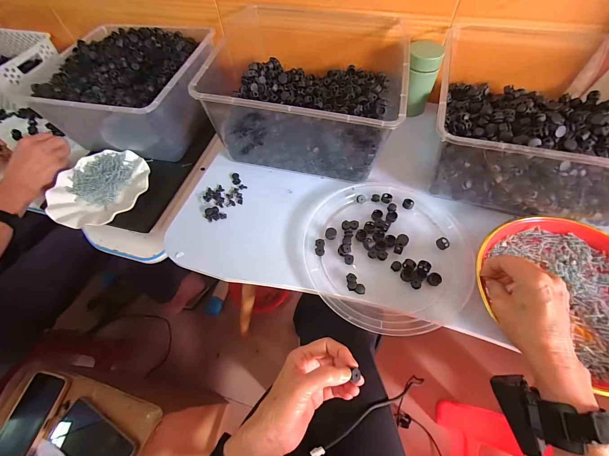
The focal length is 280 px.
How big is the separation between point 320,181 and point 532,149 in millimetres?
287

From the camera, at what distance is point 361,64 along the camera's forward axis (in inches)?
22.52

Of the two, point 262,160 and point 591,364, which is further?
point 262,160

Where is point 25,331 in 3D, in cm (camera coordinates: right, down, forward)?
(-63.2, 23.4, 63.0)

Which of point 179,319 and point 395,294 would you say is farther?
point 179,319

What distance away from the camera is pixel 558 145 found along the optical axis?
403 millimetres

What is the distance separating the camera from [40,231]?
71.1 centimetres

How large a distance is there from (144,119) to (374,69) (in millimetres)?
455

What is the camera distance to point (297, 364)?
30.2 centimetres

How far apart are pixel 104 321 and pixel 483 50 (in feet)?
4.46

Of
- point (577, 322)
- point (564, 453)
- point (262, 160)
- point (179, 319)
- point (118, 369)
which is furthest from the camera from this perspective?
point (179, 319)

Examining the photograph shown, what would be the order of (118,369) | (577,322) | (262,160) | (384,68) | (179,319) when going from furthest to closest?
(179,319), (118,369), (384,68), (262,160), (577,322)

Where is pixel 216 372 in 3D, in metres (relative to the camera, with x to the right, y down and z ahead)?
(-0.302, 0.497, 0.953)

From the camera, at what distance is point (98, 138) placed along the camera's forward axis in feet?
2.00

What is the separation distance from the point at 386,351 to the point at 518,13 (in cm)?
96.1

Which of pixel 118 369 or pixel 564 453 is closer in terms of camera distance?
pixel 564 453

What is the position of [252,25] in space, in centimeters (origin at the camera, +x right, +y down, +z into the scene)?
(-10.4, -40.9, 56.0)

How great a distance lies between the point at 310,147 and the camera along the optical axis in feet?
1.45

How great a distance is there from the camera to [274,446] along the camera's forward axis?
0.27 metres

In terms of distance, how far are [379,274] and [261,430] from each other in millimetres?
239

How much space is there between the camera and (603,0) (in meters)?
0.41

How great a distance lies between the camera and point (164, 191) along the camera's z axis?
53.8 cm
